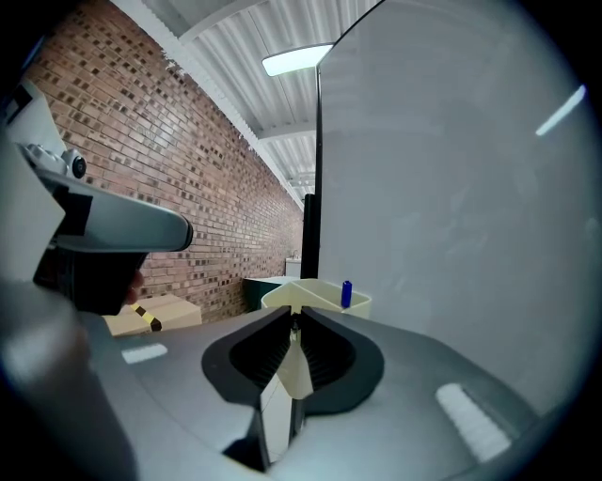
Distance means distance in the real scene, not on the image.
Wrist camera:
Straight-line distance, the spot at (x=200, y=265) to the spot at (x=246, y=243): 746 mm.
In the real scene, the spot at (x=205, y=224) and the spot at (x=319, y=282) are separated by 1329 mm, point to point.
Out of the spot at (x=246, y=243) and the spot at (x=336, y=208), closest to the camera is the spot at (x=336, y=208).
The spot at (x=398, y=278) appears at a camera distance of 151 mm.
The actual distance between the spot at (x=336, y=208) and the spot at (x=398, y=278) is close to 140 mm.
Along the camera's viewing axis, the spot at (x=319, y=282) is 233 mm out.
